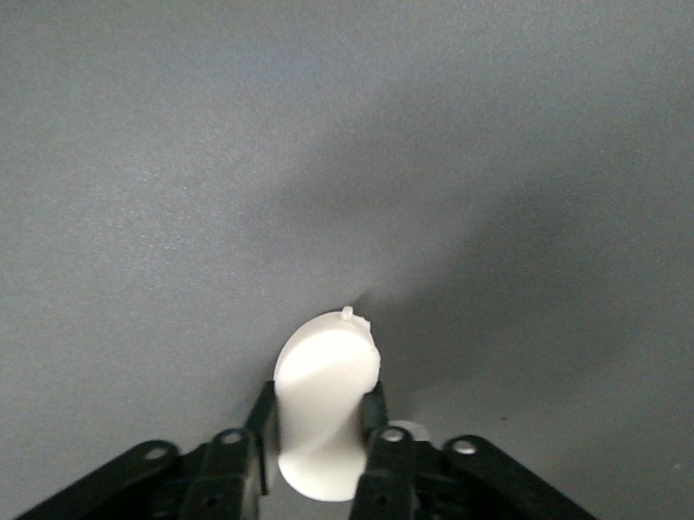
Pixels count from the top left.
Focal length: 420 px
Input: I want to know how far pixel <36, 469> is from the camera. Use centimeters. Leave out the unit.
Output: 18
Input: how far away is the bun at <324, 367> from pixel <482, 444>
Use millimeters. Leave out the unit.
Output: 61
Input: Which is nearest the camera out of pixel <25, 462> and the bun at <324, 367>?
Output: bun at <324, 367>
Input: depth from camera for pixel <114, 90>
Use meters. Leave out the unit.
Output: 0.16
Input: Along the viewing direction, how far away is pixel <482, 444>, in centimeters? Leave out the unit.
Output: 11
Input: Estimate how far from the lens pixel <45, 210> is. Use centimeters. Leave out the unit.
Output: 16
